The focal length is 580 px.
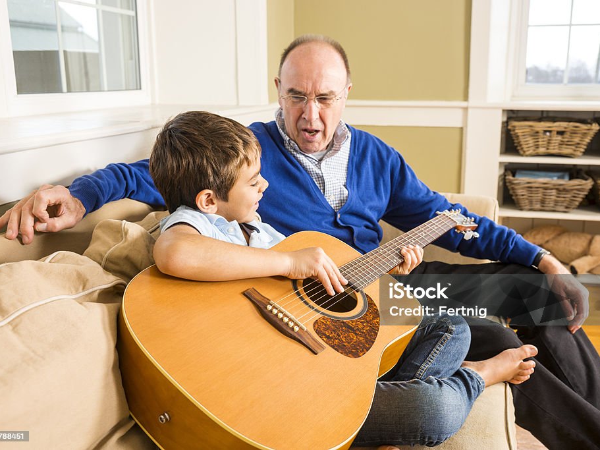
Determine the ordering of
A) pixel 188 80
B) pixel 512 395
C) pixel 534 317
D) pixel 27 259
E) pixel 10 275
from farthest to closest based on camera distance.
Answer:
pixel 188 80
pixel 534 317
pixel 512 395
pixel 27 259
pixel 10 275

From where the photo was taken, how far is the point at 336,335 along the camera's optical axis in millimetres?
1067

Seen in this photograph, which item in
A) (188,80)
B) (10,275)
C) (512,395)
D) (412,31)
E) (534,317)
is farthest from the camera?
(412,31)

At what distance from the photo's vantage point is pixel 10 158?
118 centimetres

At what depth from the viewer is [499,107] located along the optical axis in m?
2.94

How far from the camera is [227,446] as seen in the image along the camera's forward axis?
836 mm

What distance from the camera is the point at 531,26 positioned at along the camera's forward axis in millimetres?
3215

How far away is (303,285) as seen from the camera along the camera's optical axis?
3.87ft

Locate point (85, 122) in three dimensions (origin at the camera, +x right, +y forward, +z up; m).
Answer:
(-0.59, 1.61, 0.28)

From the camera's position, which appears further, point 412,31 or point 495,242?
point 412,31

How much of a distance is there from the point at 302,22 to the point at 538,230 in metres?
1.74

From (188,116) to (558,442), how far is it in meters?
1.14

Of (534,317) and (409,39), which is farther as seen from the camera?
(409,39)

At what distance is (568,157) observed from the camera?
2931mm

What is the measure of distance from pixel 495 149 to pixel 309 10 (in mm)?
1248

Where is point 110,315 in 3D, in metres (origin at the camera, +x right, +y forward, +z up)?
(-0.32, 0.97, -0.15)

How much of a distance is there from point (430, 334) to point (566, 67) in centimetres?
249

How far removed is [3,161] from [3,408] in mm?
599

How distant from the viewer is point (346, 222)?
5.48 feet

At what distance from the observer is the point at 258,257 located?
1.11 m

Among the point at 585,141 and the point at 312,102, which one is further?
the point at 585,141

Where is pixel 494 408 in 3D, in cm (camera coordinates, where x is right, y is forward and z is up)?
(43, 127, -41)

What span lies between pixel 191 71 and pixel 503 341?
171cm
